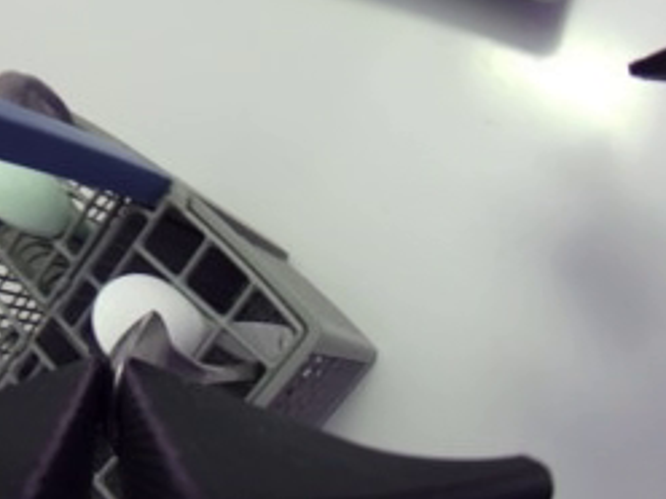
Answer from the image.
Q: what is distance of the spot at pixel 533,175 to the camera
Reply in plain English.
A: The spot at pixel 533,175 sits 27.0 cm from the camera.
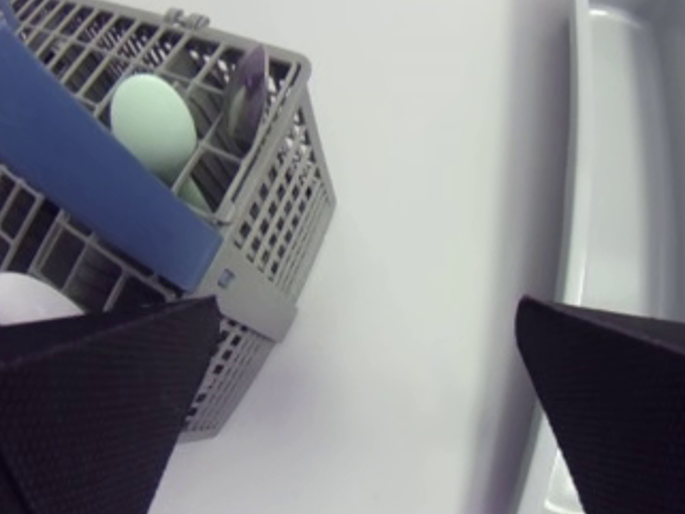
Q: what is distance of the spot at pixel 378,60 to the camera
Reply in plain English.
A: The spot at pixel 378,60 sits 28.8 cm from the camera.
